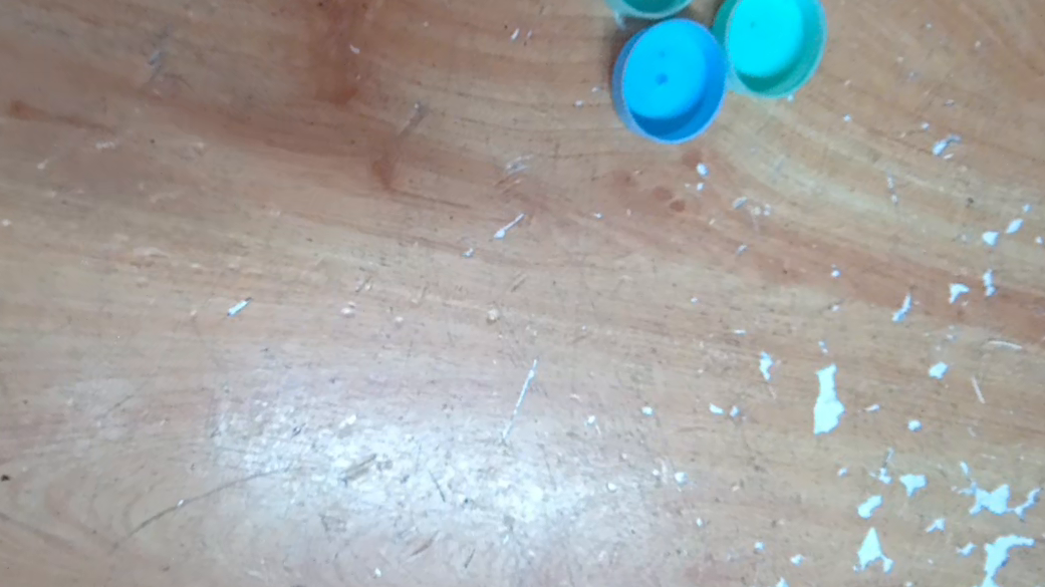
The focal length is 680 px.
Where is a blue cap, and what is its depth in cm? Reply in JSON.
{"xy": [669, 76], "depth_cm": 16.3}
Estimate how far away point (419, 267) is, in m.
0.164
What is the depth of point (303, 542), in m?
0.173
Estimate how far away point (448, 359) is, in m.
0.170
